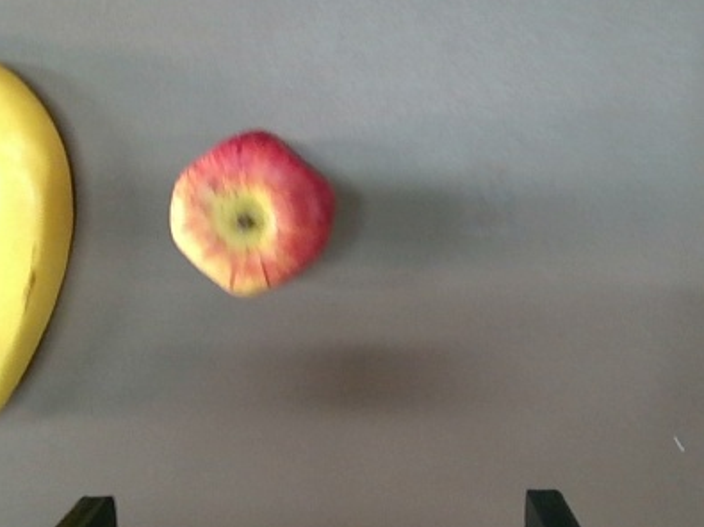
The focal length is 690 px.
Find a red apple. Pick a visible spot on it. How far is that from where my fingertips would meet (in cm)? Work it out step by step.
Where the fingertips would meet: at (325, 509), depth ≈ 16.4 cm
Red apple: at (250, 209), depth ≈ 28.1 cm
Ahead = object depth - fingertip depth = 28.1 - 16.4 = 11.7 cm
Right of the fingertips ≈ -3.8 cm
Down from the fingertips ≈ -7.8 cm
Distance = sqrt(ahead^2 + right^2 + down^2) = sqrt(11.7^2 + (-3.8)^2 + (-7.8)^2) = 14.6 cm
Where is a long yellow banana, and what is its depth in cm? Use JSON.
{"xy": [4, 132], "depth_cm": 30.8}
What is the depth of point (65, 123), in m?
0.334
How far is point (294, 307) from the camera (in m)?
0.346
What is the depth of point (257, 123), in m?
0.331
